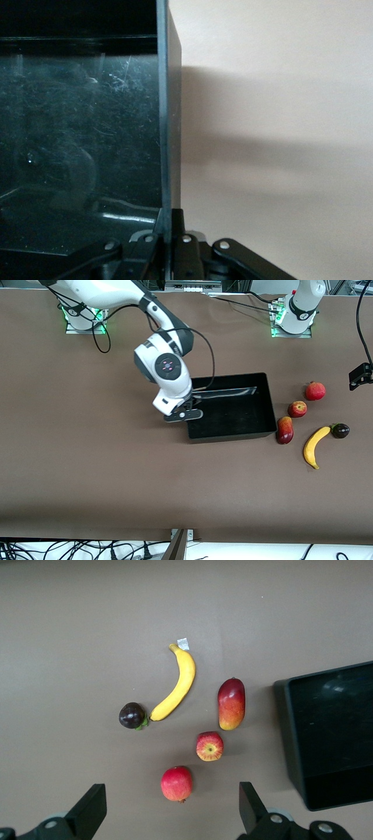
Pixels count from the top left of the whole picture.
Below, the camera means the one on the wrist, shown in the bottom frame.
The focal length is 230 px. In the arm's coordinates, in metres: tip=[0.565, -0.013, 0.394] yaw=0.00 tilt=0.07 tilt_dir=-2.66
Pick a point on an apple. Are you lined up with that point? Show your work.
Apple: at (210, 745)
Going straight down, the gripper lands at: (194, 708)
Offset right in the image ≈ 0.037 m
Offset up in the image ≈ -0.078 m
Image right, in the arm's axes = (cos(yaw), sin(yaw)) = (cos(0.00), sin(0.00)) = (1.000, 0.000)
Image up, in the arm's axes = (-sin(yaw), cos(yaw)) = (0.000, 1.000)
Move = offset right × image right + offset up × image up = 0.037 × (1.000, 0.000) + (-0.078) × (0.000, 1.000) = (0.037, -0.078) m
Goal = tip + move = (0.565, -0.013) + (0.037, -0.078) = (0.602, -0.091) m
Distance to move = √(0.037² + (-0.078)²) = 0.086 m
Lined up (within 0.02 m)? 0.086 ≥ 0.02, so no
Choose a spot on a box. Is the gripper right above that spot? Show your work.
Box: at (282, 724)
Going straight down, the gripper lands at: (194, 708)
Offset right in the image ≈ 0.207 m
Offset up in the image ≈ -0.036 m
Image right, in the arm's axes = (cos(yaw), sin(yaw)) = (cos(0.00), sin(0.00)) = (1.000, 0.000)
Image up, in the arm's axes = (-sin(yaw), cos(yaw)) = (0.000, 1.000)
Move = offset right × image right + offset up × image up = 0.207 × (1.000, 0.000) + (-0.036) × (0.000, 1.000) = (0.207, -0.036) m
Goal = tip + move = (0.565, -0.013) + (0.207, -0.036) = (0.772, -0.049) m
Distance to move = √(0.207² + (-0.036)²) = 0.210 m
Lined up (within 0.02 m)? 0.210 ≥ 0.02, so no
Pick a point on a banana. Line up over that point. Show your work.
Banana: at (177, 682)
Going straight down, the gripper lands at: (194, 708)
Offset right in the image ≈ -0.038 m
Offset up in the image ≈ 0.063 m
Image right, in the arm's axes = (cos(yaw), sin(yaw)) = (cos(0.00), sin(0.00)) = (1.000, 0.000)
Image up, in the arm's axes = (-sin(yaw), cos(yaw)) = (0.000, 1.000)
Move = offset right × image right + offset up × image up = -0.038 × (1.000, 0.000) + 0.063 × (0.000, 1.000) = (-0.038, 0.063) m
Goal = tip + move = (0.565, -0.013) + (-0.038, 0.063) = (0.527, 0.050) m
Distance to move = √((-0.038)² + 0.063²) = 0.074 m
Already lined up (within 0.02 m)? 0.074 ≥ 0.02, so no
